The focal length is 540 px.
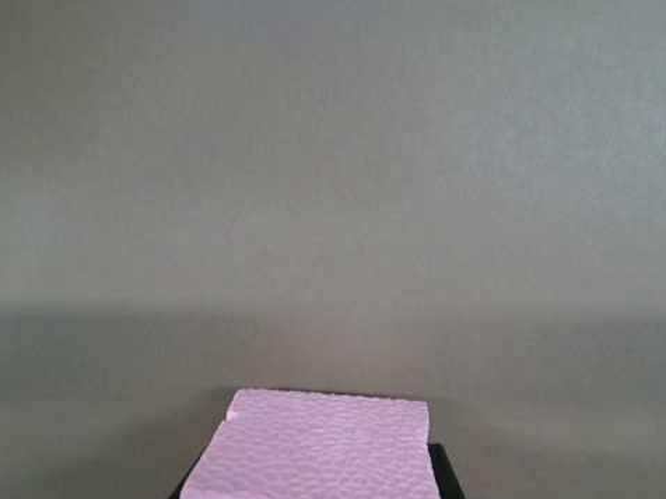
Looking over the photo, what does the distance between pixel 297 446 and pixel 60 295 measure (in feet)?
0.342

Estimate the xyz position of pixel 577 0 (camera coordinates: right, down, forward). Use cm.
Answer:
(8.0, -8.2, 17.5)

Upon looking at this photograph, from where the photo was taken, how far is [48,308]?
18.6cm

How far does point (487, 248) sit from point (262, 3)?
0.354 feet

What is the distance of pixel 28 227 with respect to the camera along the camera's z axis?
0.609ft

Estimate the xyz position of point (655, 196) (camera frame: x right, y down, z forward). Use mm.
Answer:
(106, -17, 172)

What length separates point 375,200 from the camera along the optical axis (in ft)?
0.591

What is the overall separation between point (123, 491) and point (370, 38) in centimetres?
17.5

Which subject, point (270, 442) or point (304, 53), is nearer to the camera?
point (270, 442)

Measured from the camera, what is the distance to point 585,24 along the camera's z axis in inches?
6.89

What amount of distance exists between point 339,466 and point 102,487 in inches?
4.29

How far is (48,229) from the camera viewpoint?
0.608 ft

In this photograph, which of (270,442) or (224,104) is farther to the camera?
(224,104)

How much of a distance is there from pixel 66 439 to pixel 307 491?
0.115m

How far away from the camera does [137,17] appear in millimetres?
181

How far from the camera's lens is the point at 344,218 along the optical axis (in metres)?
0.179

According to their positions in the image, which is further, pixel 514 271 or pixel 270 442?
pixel 514 271

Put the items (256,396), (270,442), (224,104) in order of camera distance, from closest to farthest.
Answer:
1. (270,442)
2. (256,396)
3. (224,104)

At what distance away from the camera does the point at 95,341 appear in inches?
7.31

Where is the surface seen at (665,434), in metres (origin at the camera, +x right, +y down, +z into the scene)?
(0.113, 0.063, 0.174)

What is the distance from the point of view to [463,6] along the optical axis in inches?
6.96

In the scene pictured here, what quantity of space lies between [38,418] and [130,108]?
4.35 inches

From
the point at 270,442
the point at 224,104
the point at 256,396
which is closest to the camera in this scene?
the point at 270,442
